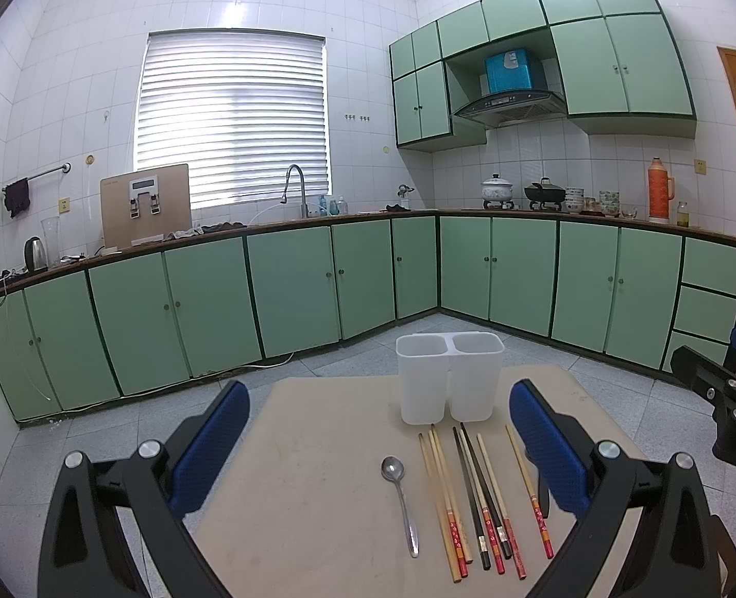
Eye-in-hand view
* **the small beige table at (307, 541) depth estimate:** 25.5 cm
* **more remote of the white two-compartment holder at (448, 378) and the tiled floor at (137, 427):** The tiled floor
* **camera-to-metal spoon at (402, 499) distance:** 30.8 cm
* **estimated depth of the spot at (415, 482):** 33.2 cm
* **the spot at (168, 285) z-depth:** 133.3 cm
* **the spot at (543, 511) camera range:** 24.9 cm
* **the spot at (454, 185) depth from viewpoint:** 270.0 cm
